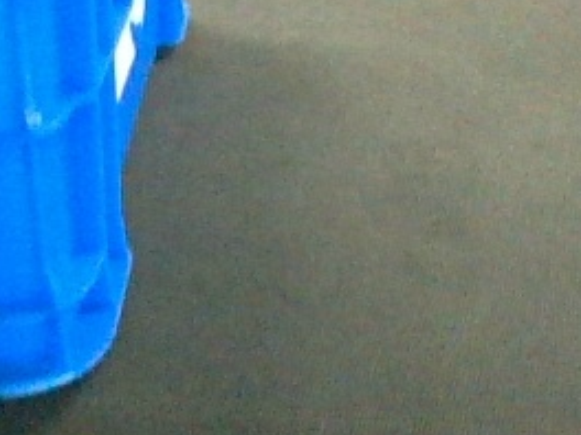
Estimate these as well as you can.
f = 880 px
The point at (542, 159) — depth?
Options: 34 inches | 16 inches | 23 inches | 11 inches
16 inches
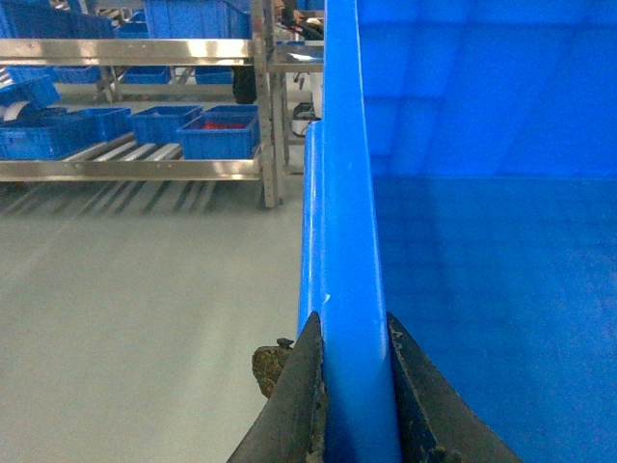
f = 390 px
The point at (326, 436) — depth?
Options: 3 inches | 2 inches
3 inches
